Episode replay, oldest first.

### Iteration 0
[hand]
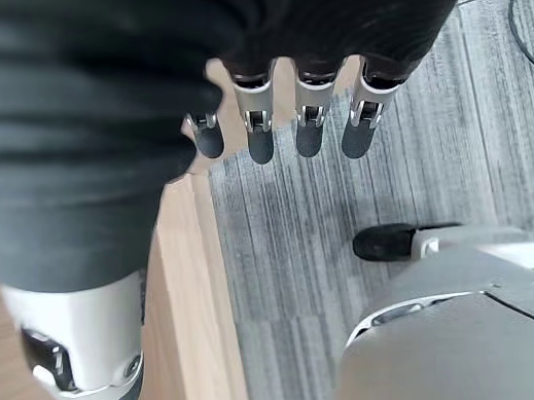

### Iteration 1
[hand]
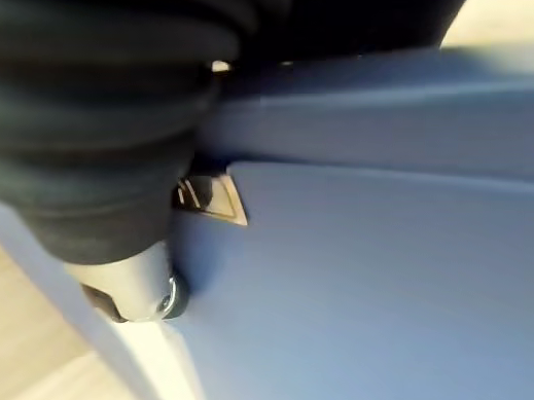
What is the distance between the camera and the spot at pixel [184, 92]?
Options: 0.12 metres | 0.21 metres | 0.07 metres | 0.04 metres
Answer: 0.07 metres
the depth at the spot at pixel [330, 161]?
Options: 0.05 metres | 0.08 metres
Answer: 0.08 metres
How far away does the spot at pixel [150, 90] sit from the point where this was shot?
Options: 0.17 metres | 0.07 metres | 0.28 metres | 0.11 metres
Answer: 0.07 metres
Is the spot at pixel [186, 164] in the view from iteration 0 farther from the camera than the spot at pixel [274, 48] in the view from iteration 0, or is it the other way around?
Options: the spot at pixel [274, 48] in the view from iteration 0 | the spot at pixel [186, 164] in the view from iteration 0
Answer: the spot at pixel [274, 48] in the view from iteration 0
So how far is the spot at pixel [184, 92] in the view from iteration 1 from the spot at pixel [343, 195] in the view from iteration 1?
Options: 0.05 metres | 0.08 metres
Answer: 0.05 metres
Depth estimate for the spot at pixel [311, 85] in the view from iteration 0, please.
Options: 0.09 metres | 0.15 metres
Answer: 0.15 metres
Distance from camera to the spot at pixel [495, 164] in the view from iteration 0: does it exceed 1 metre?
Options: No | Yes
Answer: No
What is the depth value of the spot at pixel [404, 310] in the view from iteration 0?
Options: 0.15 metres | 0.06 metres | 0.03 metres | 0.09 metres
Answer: 0.15 metres
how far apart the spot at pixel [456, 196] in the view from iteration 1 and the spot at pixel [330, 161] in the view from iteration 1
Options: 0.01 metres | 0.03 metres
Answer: 0.03 metres
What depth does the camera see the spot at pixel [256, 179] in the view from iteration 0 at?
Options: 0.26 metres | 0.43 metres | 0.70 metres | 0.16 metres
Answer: 0.70 metres
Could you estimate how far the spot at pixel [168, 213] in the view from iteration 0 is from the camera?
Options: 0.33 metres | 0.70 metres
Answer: 0.70 metres
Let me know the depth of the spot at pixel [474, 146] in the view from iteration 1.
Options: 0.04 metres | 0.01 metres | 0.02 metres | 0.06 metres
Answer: 0.06 metres
